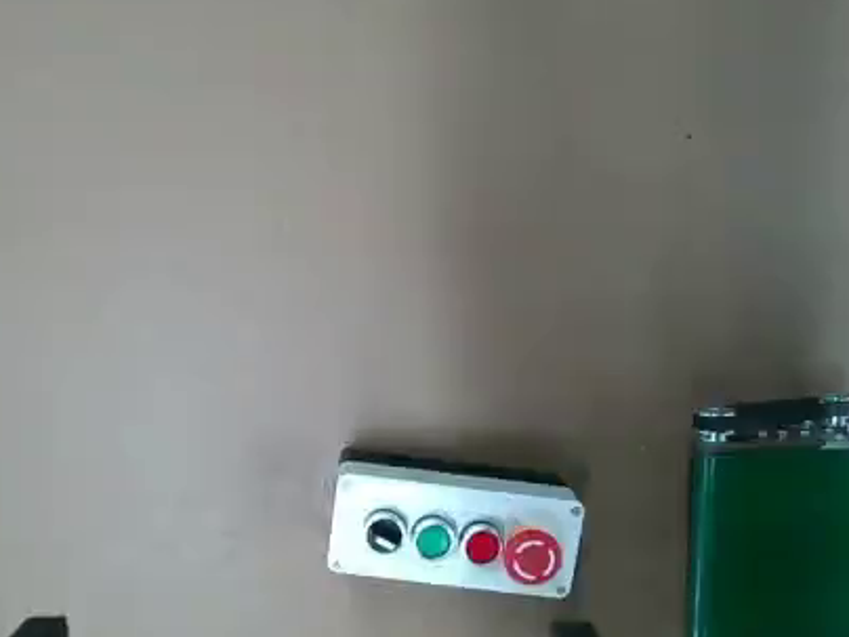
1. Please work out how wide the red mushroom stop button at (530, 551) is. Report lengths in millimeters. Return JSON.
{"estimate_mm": 38}
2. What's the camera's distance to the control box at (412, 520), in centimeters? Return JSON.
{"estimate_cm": 55.4}
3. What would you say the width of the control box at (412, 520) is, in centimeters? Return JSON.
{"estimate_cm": 8.4}
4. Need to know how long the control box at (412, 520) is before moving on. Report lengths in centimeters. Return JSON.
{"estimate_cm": 16.8}
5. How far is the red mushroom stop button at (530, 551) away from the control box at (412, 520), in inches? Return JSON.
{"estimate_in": 3.2}
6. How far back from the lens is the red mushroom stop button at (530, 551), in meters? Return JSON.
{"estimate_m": 0.541}
